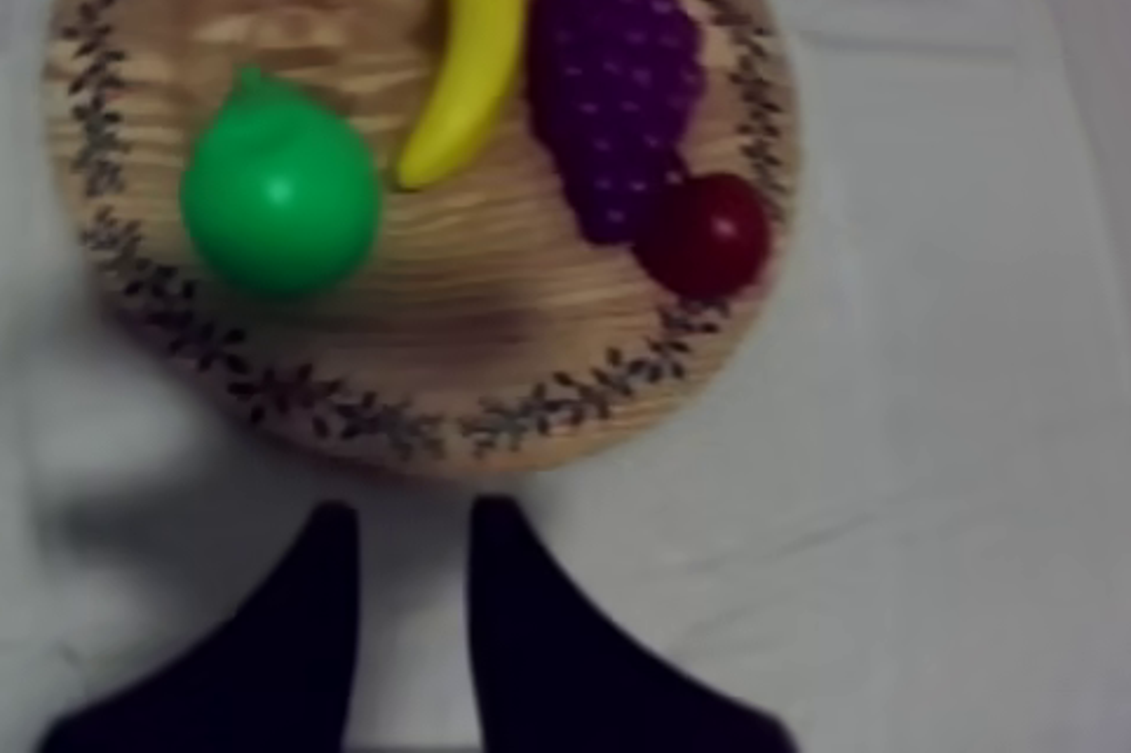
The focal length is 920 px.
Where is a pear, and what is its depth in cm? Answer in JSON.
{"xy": [280, 198], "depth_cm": 26.2}
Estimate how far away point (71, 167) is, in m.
0.293
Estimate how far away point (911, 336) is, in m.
0.379
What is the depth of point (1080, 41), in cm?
42.6
